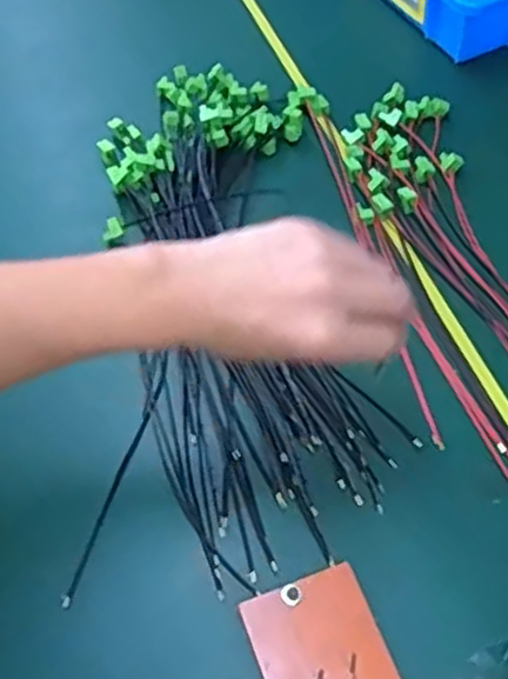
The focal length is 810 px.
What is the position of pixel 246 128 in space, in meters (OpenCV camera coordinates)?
(-0.005, -0.179, 0.698)

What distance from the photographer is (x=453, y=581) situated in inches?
19.20

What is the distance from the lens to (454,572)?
1.609 ft

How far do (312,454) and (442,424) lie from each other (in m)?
0.09

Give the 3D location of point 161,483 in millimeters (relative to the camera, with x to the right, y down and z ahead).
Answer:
(-58, 93, 529)

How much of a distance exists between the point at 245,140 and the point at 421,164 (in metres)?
0.15

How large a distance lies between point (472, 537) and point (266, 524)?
0.13m

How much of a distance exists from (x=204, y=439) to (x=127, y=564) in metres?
0.10

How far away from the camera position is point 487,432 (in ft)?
1.77

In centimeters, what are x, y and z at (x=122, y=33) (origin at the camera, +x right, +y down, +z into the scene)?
(-12.3, -29.1, 79.1)

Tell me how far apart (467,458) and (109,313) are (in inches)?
10.05

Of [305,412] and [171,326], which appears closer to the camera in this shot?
[171,326]

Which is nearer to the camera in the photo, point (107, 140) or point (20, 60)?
point (107, 140)

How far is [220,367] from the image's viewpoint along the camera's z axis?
0.58 meters

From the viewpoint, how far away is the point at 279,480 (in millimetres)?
528

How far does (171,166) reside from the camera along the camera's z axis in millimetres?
671

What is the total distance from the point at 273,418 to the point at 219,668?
0.539ft

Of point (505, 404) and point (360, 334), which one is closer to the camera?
point (360, 334)

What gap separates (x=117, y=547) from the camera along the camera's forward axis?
506 millimetres

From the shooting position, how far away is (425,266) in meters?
0.63

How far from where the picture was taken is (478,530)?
1.653 feet

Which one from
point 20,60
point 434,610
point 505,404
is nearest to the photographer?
point 434,610

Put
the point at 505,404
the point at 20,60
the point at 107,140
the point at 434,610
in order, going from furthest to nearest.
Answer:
1. the point at 20,60
2. the point at 107,140
3. the point at 505,404
4. the point at 434,610
